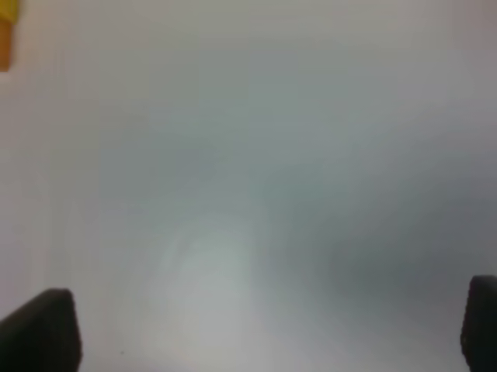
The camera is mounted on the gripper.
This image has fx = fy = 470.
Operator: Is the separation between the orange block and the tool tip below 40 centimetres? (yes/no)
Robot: Yes
